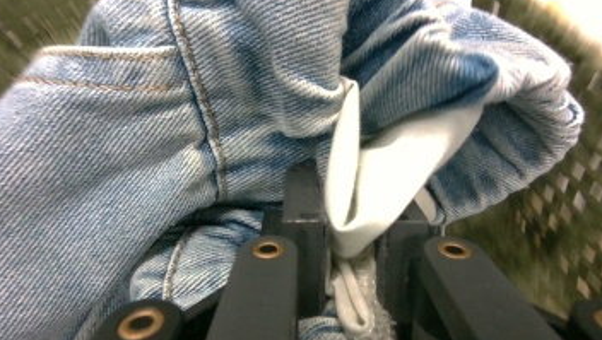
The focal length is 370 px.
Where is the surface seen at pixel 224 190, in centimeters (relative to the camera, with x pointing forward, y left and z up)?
(11.0, 2.3, -0.6)

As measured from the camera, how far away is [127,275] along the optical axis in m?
0.10

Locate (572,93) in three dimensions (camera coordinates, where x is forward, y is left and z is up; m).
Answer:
(0.129, -0.097, 0.027)

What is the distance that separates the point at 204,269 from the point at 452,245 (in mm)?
62

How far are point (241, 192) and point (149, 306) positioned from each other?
54mm

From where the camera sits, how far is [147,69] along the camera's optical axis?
8.8 cm

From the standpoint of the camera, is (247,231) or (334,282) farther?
(247,231)

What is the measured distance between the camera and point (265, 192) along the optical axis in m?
0.11

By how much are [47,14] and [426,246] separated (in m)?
0.34

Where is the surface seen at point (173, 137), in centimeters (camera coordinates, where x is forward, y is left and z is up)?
(9.7, 3.3, 0.8)

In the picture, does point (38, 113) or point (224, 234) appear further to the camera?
point (224, 234)

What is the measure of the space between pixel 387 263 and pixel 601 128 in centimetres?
10.0

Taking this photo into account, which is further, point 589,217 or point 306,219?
point 589,217

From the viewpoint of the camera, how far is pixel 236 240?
4.31 inches

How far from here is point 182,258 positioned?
100 mm

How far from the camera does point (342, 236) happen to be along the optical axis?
88mm

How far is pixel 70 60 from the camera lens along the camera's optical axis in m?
0.09

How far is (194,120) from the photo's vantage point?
0.10m

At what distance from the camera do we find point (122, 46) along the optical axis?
0.09 m

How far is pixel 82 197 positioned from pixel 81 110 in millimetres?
21

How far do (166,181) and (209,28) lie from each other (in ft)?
0.13

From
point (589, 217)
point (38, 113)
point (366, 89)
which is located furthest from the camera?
point (589, 217)

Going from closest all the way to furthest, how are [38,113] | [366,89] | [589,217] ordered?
[38,113], [366,89], [589,217]
